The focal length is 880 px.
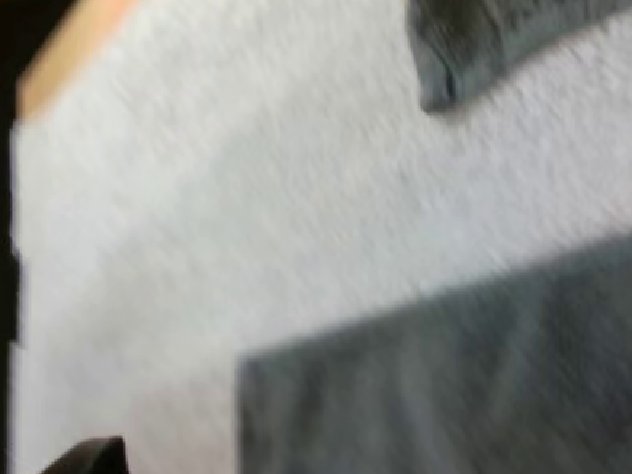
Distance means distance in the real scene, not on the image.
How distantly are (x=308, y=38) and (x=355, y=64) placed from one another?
0.038 meters

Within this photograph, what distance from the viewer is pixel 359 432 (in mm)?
317

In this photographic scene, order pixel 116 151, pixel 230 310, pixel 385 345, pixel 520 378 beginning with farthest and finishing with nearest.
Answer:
pixel 116 151 → pixel 230 310 → pixel 385 345 → pixel 520 378

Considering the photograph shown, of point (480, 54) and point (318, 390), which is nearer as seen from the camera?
point (480, 54)

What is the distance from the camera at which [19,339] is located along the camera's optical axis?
661 mm

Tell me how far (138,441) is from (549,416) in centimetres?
28.2

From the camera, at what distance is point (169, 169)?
476 millimetres

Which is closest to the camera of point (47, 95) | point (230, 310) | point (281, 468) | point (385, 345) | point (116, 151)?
point (385, 345)

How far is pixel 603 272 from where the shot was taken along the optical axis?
9.35 inches

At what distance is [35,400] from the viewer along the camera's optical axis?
24.26 inches

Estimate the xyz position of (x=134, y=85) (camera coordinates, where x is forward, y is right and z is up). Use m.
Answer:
(0.529, -0.106, 0.088)

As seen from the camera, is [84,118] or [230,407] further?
[84,118]

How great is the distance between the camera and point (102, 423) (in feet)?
1.690

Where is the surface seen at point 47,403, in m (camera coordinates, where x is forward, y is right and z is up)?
(0.596, -0.180, -0.112)

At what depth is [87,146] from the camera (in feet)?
1.916

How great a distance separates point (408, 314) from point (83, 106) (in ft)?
1.209

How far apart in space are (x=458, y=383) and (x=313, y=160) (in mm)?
123

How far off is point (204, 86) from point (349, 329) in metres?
0.178

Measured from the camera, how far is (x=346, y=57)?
0.348 m

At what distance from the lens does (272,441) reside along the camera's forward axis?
364mm

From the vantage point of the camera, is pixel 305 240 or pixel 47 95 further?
pixel 47 95

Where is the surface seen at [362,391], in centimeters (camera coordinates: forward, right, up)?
(31.8, 1.7, -5.6)

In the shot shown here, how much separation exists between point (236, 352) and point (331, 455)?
8.5 cm
